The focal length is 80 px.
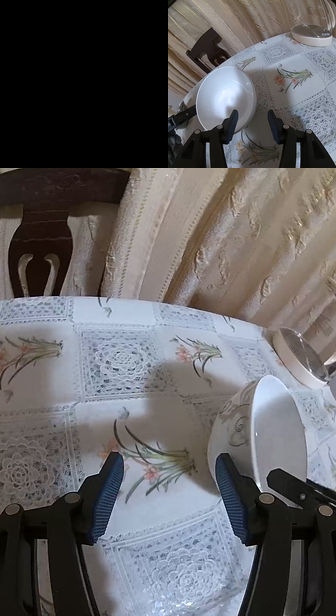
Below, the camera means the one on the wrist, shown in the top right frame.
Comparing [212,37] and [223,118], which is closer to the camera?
[223,118]

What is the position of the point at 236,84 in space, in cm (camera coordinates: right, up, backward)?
(-3.2, 0.0, -16.1)

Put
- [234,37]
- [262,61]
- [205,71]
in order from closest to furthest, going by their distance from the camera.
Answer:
1. [262,61]
2. [234,37]
3. [205,71]

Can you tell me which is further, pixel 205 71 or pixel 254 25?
pixel 205 71

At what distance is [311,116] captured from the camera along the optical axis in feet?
0.279

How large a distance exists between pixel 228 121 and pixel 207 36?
1.936 feet

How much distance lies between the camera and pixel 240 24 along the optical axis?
12.85 inches

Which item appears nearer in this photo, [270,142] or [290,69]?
[270,142]

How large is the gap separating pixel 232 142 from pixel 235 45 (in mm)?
464

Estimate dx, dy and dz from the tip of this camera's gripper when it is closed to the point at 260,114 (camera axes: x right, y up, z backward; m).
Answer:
(0.011, -0.006, -0.005)

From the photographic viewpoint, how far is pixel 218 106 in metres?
0.160

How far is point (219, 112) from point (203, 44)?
558 millimetres

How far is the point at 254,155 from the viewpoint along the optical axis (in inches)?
3.49

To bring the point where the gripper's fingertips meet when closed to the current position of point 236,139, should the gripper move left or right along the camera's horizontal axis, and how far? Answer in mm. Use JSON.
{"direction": "left", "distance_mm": 35}

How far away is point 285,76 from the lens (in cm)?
14.8

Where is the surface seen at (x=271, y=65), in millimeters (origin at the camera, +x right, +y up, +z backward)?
(47, 46, -184)

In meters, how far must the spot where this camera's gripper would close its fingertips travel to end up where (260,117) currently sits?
0.014

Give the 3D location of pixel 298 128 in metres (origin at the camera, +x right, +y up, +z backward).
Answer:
(0.067, -0.063, -0.087)

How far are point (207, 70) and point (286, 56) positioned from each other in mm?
689

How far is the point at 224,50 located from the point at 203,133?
0.596 m

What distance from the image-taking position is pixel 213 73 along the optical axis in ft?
0.484

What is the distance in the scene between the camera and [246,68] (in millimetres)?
227

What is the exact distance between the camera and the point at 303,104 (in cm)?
10.2

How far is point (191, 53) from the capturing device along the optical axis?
1.612 ft

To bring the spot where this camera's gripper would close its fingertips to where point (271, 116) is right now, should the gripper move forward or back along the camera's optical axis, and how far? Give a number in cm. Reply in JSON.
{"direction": "back", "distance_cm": 3.3}

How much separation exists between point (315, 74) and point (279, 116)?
4.20 inches

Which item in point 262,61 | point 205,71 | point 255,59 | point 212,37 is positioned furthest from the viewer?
point 205,71
